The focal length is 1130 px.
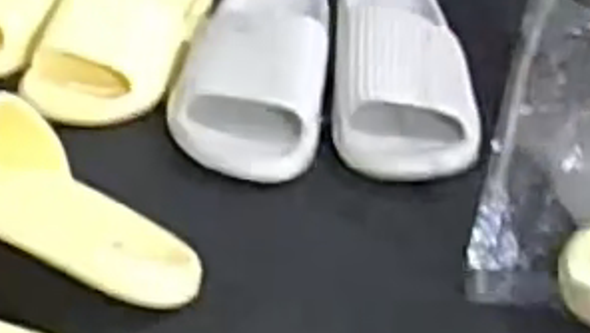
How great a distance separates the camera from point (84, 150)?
827mm

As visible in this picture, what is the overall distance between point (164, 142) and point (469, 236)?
0.24m

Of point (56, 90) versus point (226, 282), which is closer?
point (226, 282)

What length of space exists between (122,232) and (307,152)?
0.565ft

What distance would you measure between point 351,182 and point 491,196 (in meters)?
0.12

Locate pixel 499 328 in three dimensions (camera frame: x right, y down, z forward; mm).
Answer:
(123, 98, 691)

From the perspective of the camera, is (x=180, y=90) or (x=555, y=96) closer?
(x=555, y=96)

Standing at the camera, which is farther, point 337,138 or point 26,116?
point 337,138

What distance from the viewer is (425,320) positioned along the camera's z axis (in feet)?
2.29

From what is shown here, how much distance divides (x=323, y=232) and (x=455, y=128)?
0.15 m

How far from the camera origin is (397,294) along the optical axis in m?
0.71

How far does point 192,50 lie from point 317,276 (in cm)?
24.5

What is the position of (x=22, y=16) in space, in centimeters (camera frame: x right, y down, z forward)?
(-21.6, -11.9, 89.0)

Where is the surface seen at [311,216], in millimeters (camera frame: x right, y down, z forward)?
(12, 34, 781)

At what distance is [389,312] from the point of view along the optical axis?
2.305 feet

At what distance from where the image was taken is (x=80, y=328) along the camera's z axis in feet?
2.31

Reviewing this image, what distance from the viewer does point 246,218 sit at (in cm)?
77.2

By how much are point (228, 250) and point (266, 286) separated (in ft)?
0.13

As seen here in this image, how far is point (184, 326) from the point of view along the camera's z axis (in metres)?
0.71

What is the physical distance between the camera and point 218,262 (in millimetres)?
731

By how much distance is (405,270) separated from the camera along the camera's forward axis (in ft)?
2.39
